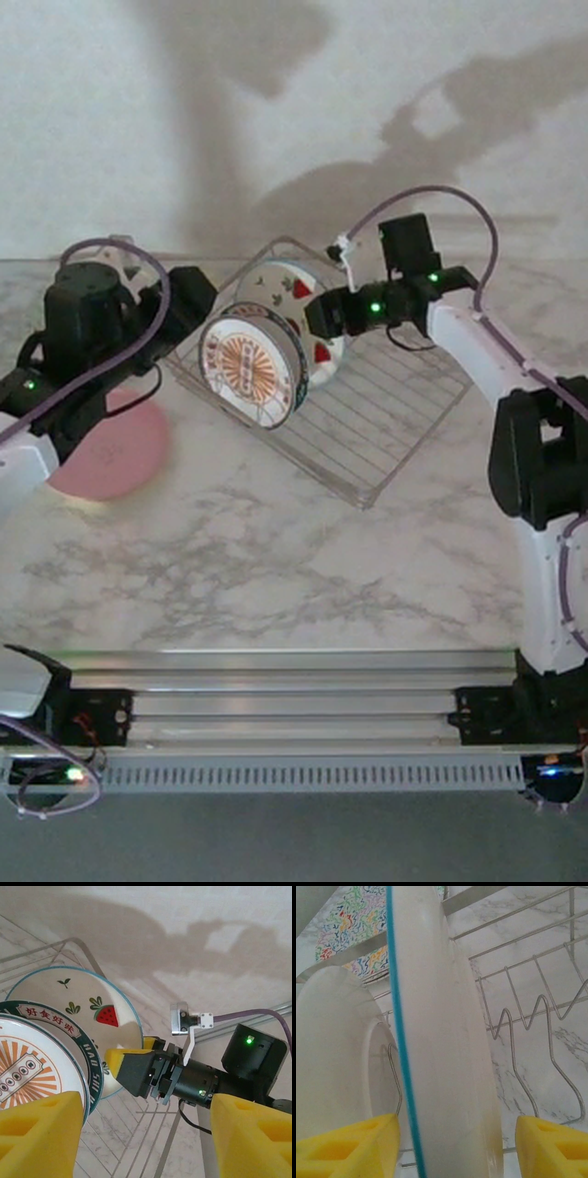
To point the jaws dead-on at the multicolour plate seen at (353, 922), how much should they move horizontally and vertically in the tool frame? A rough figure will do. left: 7 inches, then up: 3 inches
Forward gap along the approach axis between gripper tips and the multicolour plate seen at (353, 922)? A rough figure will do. 16 inches
